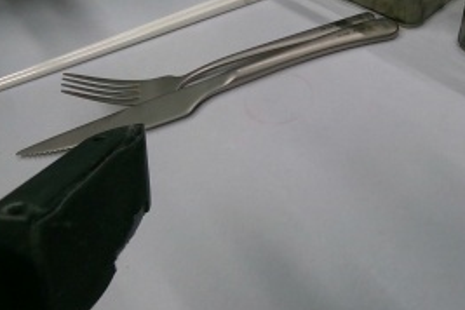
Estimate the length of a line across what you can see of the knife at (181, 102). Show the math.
Actual size ≈ 22.0 cm
Endpoints: (44, 154), (394, 22)
Size in pixels = sqrt((394 - 44)^2 + (154 - 22)^2) = 374 px
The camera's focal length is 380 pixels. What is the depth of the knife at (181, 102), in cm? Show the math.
Depth = focal length * actual size / size in pixels = 380 * 22.0 / 374 = 22.4 cm
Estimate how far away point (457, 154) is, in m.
0.171
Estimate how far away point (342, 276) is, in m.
0.144
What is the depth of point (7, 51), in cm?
29.2
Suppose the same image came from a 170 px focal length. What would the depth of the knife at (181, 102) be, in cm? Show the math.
Depth = focal length * actual size / size in pixels = 170 * 22.0 / 374 = 10.0 cm
